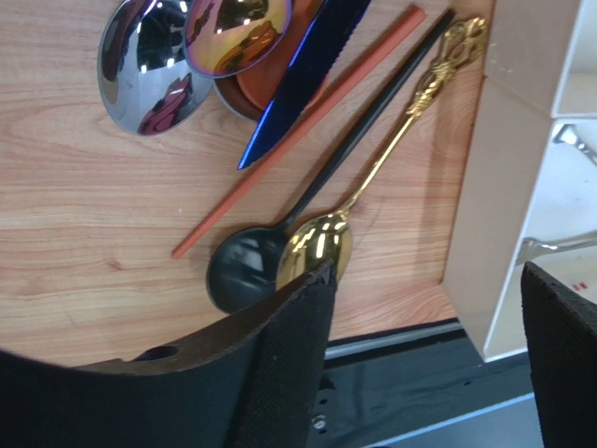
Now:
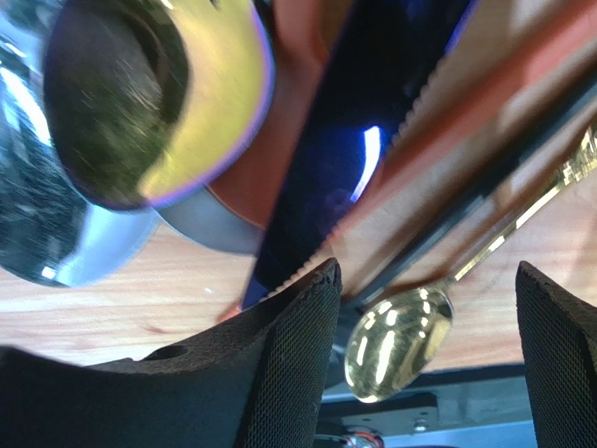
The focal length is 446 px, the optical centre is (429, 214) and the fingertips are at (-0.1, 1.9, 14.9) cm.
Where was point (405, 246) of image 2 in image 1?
[322, 169]
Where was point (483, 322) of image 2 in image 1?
[369, 267]
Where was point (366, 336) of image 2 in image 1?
[288, 264]
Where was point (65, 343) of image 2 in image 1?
[20, 283]
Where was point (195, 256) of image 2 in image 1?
[183, 169]
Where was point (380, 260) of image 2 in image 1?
[305, 184]
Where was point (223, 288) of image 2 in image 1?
[192, 208]
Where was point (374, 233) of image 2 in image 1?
[305, 157]
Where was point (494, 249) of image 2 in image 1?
[376, 179]
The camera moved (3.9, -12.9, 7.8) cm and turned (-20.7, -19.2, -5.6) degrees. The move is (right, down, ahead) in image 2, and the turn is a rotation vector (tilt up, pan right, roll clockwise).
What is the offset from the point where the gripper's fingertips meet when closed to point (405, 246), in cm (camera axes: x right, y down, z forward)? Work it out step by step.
Same point in image 1: (322, 169)
Lens distortion: small
Without the rotation = (322, 169) rotated by (20.7, 19.2, 5.6) degrees = (486, -10)
Parallax in y = -10 − 246 = -256 px
Pixels from centre = -10 − 214 = -224 px
Depth = (focal length × move down − pixels from centre × move ahead) / parallax = (446 × (-12.9) − (-224) × 7.8) / (-256) = (-5753.4 − (-1747.2)) / (-256) = -4006.2 / (-256) = 15.6 cm
Right of the camera = (x − centre x) × depth / focal length = (405 − 429) × 15.6 / 446 = -0.8 cm
Down from the camera = (y − centre y) × depth / focal length = (246 − 214) × 15.6 / 446 = 1.1 cm
Offset = (right, down, depth) − fingertips = (-0.8, 1.1, 15.6) − (-0.1, 1.9, 14.9) = (-0.7, -0.8, 0.7) cm
Between the fingers? maybe
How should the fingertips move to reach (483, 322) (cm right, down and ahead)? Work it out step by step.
Same point in image 1: (369, 267)
Lens distortion: small
Without the rotation = (369, 267) rotated by (20.7, 19.2, 5.6) degrees = (525, 103)
Parallax in y = 103 − 322 = -219 px
Pixels from centre = 103 − 214 = -111 px
Depth = (focal length × move down − pixels from centre × move ahead) / parallax = (446 × (-12.9) − (-111) × 7.8) / (-219) = (-5753.4 − (-865.8)) / (-219) = -4887.6 / (-219) = 22.3 cm
Right of the camera = (x − centre x) × depth / focal length = (483 − 429) × 22.3 / 446 = 2.7 cm
Down from the camera = (y − centre y) × depth / focal length = (322 − 214) × 22.3 / 446 = 5.4 cm
Offset = (right, down, depth) − fingertips = (2.7, 5.4, 22.3) − (-0.1, 1.9, 14.9) = (2.8, 3.5, 7.4) cm
Between the fingers? no
